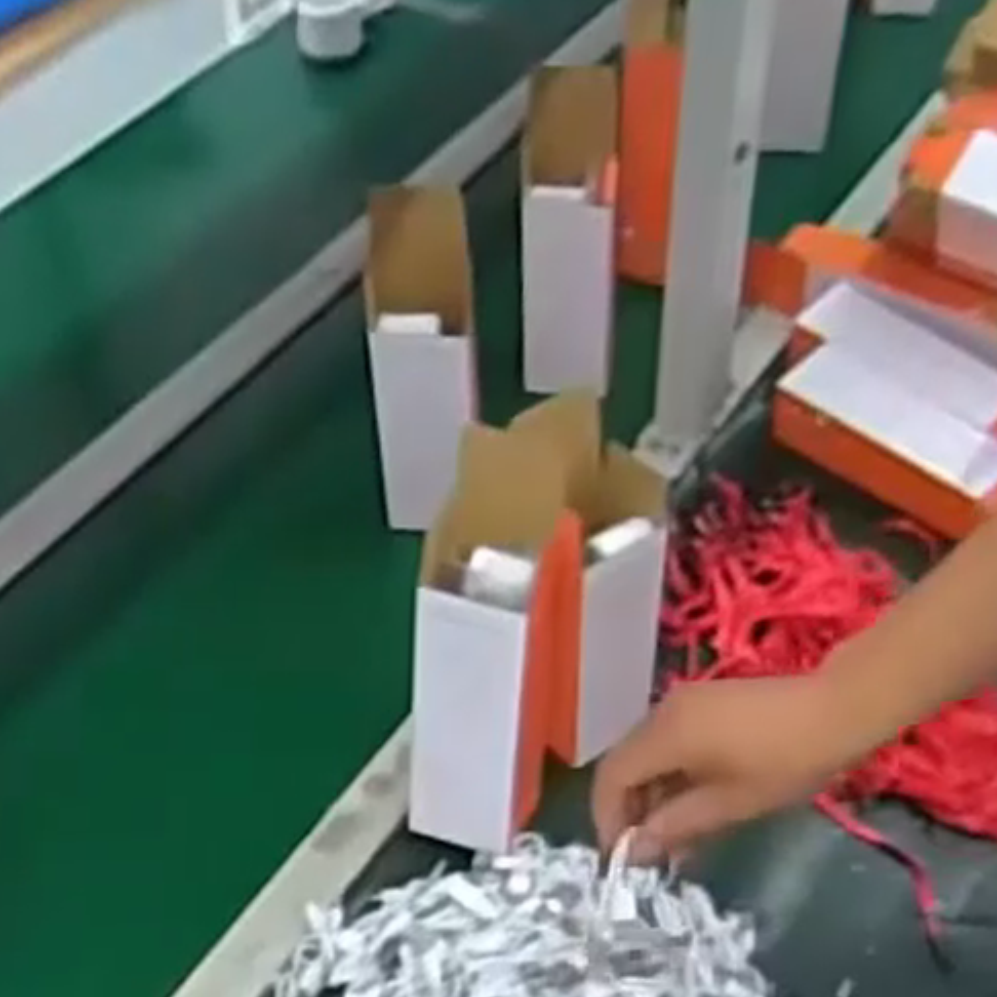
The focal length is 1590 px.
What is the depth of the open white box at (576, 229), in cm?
114.7
